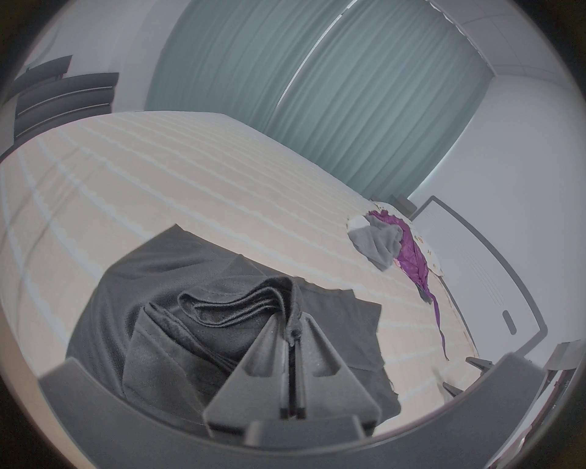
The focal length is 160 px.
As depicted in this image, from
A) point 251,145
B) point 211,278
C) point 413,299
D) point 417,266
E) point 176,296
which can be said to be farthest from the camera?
point 251,145

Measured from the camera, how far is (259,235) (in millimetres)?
275

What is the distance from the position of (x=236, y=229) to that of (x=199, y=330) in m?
0.17

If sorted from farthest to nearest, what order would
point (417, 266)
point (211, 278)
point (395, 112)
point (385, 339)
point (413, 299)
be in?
point (395, 112)
point (417, 266)
point (413, 299)
point (385, 339)
point (211, 278)

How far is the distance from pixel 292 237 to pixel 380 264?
0.955 ft

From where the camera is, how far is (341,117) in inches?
47.49

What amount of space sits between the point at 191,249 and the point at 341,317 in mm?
230

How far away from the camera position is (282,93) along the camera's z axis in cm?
112.6

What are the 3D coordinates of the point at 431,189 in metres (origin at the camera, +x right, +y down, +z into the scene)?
(1.420, -0.461, 1.263)

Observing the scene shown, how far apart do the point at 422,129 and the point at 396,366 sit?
1.91 meters

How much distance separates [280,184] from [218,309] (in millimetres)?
431

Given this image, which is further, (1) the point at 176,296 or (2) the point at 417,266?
(2) the point at 417,266

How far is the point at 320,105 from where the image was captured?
116.4 centimetres

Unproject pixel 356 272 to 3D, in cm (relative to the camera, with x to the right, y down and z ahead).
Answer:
(15.3, 9.0, 35.7)

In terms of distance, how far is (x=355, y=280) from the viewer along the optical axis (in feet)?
1.09

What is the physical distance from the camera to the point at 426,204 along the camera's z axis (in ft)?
4.08

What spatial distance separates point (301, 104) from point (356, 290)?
1.56 metres

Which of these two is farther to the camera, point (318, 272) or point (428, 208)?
point (428, 208)

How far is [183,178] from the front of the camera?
0.27 m

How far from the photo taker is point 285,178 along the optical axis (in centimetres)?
55.1

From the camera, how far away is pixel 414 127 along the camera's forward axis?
3.649 feet

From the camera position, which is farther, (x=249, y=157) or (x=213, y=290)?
(x=249, y=157)

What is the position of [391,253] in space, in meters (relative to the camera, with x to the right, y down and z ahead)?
(0.292, 0.056, 0.423)
